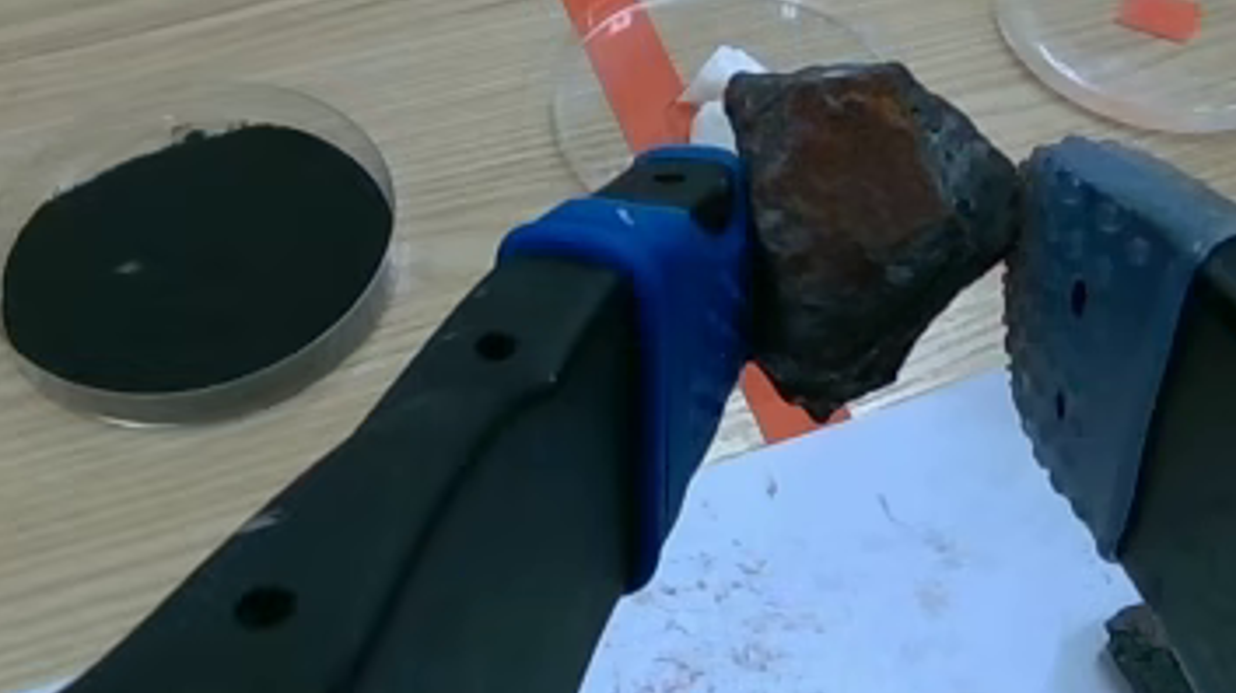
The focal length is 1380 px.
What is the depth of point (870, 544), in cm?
27.9
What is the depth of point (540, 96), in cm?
35.3
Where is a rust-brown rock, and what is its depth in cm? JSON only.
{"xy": [880, 201], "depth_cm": 12.7}
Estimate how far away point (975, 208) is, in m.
0.129
